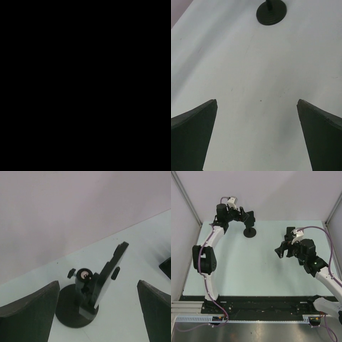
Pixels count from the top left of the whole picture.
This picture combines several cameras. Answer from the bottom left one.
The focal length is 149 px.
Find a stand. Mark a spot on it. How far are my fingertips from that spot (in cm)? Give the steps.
Where the fingertips would meet: pixel (98, 281), depth ≈ 14.9 cm
Stand: pixel (74, 304), depth ≈ 36.5 cm
Ahead = object depth − fingertip depth = 36.5 − 14.9 = 21.6 cm
Right of the fingertips ≈ -6.2 cm
Down from the fingertips ≈ 8.5 cm
Straight-line distance = √(ahead² + right² + down²) = √(21.6² + (-6.2)² + 8.5²) = 24.0 cm
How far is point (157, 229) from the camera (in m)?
0.598
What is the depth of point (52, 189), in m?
0.254
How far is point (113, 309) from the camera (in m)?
0.397
